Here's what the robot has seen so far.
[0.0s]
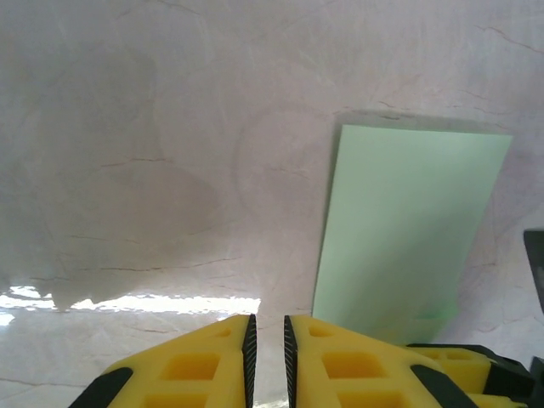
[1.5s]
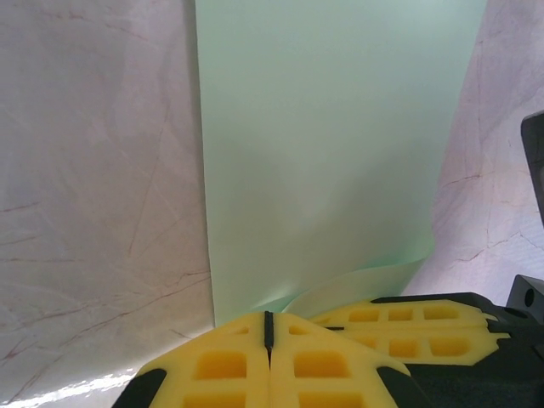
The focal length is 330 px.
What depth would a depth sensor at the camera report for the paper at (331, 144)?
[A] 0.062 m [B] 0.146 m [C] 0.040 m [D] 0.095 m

D

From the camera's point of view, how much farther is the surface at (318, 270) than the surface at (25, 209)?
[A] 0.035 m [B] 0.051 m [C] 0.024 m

B

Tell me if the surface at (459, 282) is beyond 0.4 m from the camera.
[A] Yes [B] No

B

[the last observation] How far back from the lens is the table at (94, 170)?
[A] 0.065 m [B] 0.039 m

A

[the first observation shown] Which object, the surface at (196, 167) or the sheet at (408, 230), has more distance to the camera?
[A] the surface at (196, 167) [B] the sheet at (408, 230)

B

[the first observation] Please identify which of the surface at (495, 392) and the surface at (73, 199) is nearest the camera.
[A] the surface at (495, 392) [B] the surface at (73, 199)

B

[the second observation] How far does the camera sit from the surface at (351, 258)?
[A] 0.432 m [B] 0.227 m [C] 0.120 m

C

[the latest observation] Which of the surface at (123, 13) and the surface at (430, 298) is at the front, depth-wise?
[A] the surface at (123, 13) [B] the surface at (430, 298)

A

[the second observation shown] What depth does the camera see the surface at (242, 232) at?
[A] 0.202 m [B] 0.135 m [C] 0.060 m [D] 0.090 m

D

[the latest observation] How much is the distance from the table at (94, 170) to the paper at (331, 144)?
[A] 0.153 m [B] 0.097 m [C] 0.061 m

C

